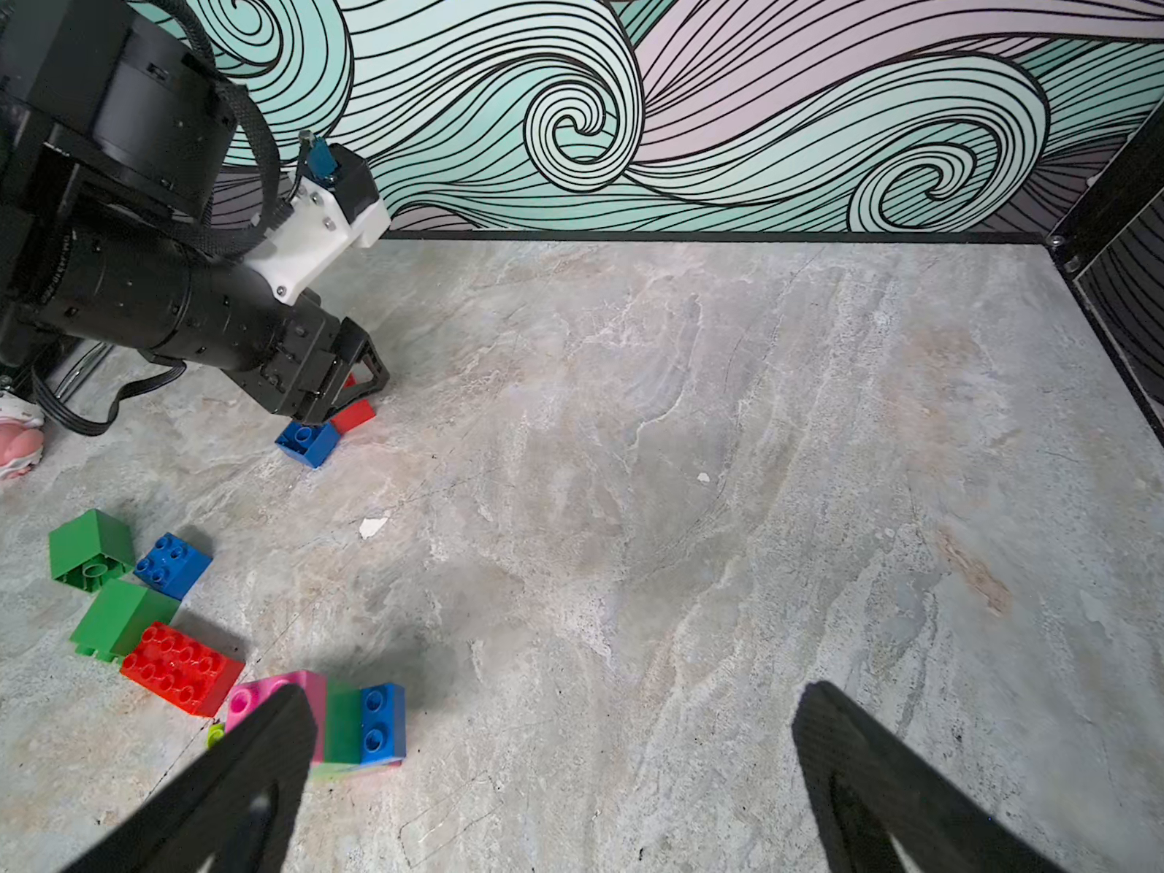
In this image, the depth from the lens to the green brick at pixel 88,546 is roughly 34.3 centimetres.
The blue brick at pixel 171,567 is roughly 3.8 centimetres across.
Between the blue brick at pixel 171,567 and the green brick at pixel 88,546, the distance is 6.0 centimetres.
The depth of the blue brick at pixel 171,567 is 34.2 centimetres.
